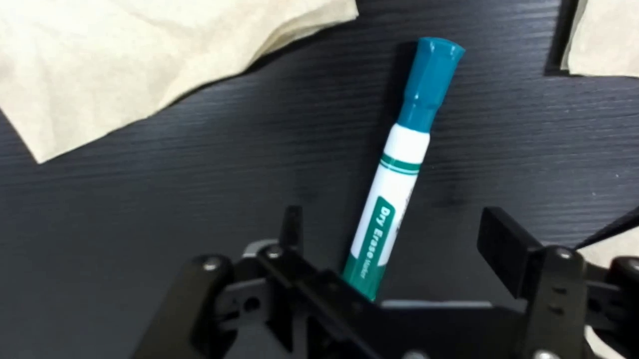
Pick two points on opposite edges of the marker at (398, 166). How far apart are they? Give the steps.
True size ≈ 1.7 cm
Endpoints: (381, 160), (418, 173)
Size in pixels = √((418 − 381)² + (173 − 160)²) = 39 px
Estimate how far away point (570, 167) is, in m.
0.174
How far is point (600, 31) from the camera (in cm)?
14.9
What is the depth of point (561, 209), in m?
0.182
